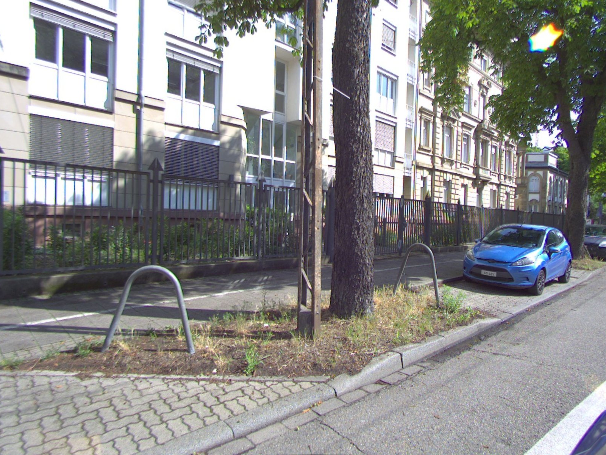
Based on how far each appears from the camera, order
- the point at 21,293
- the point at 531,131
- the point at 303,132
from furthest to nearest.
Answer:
the point at 531,131, the point at 21,293, the point at 303,132

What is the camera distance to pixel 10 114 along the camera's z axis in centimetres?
1039

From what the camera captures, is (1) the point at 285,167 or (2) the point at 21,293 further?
(1) the point at 285,167

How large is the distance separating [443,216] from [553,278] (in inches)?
263

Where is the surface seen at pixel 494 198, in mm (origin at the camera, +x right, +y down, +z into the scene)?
(17838, -2545, 34357)

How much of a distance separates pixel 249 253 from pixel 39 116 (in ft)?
24.5

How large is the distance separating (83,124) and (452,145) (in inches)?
943

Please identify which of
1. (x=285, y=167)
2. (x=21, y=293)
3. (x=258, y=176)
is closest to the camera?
(x=21, y=293)

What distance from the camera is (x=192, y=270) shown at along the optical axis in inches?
303

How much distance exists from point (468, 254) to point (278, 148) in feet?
44.1

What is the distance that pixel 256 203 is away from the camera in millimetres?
8822

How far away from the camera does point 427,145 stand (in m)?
25.3

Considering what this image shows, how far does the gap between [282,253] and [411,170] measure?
16.6 m

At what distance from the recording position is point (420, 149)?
24.6 metres

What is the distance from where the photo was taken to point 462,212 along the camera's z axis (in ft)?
53.3

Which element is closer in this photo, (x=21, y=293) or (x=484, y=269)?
(x=21, y=293)

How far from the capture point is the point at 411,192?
24082mm

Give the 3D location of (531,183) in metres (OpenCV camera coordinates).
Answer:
(28.15, -5.19, 45.28)

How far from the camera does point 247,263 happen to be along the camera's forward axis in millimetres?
8603

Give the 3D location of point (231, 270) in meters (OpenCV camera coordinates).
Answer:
(-1.56, 0.92, 8.34)

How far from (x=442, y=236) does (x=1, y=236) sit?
14.0 meters

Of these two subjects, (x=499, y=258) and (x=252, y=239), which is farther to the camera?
(x=252, y=239)

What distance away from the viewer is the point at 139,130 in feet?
41.1
